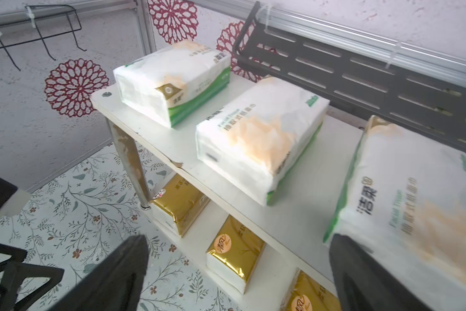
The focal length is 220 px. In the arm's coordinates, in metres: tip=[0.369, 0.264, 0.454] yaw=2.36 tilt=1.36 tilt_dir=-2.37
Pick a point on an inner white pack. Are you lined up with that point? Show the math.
Inner white pack: pixel (252, 139)
Spot straight below the gripper: (236, 279)
Offset right in the picture ≈ 0.013 m
Offset up in the picture ≈ 0.102 m
Picture right, in the arm's axes = (cos(yaw), sin(yaw)) = (cos(2.36), sin(2.36)) = (-0.710, 0.704)
Picture up, in the arm's axes = (-sin(yaw), cos(yaw)) = (-0.704, -0.710)
Move = offset right × picture right + offset up × picture up = 0.013 × (-0.710, 0.704) + 0.102 × (-0.704, -0.710) = (-0.081, -0.063) m
Target = tip + move = (0.369, 0.264) + (-0.081, -0.063) = (0.288, 0.201) m
Distance to move = √((-0.081)² + (-0.063)²) = 0.103 m
Lined up (within 0.02 m)? 0.103 ≥ 0.02, so no
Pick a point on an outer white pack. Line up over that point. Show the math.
Outer white pack: pixel (171, 80)
Spot straight below the gripper: (236, 279)
Offset right in the picture ≈ -0.079 m
Offset up in the picture ≈ 0.186 m
Picture right, in the arm's axes = (cos(yaw), sin(yaw)) = (cos(2.36), sin(2.36)) = (-0.710, 0.704)
Picture up, in the arm's axes = (-sin(yaw), cos(yaw)) = (-0.704, -0.710)
Move = offset right × picture right + offset up × picture up = -0.079 × (-0.710, 0.704) + 0.186 × (-0.704, -0.710) = (-0.075, -0.188) m
Target = tip + move = (0.369, 0.264) + (-0.075, -0.188) = (0.294, 0.076) m
Distance to move = √((-0.075)² + (-0.188)²) = 0.202 m
Lined up to begin with (within 0.02 m)? 0.202 ≥ 0.02, so no
